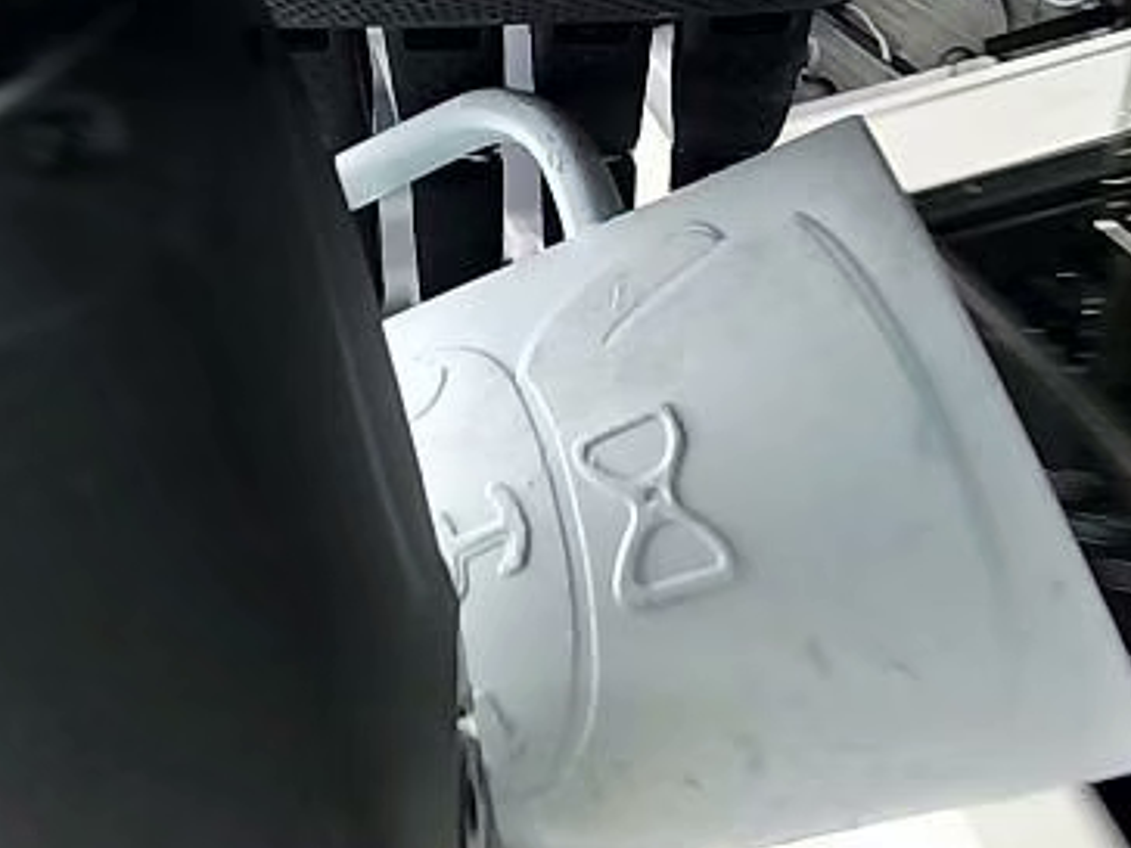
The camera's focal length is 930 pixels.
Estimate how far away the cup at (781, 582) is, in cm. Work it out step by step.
Actual size ≈ 6.2 cm
Endpoints: (685, 189), (842, 828)
Size in the image = √((842 − 685)² + (828 − 189)²) = 658 px
Depth = focal length × actual size ÷ size in the image = 930 × 6.2 ÷ 658 = 8.8 cm
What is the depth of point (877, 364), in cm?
8.5
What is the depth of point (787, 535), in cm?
8.5
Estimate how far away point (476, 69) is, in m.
0.126
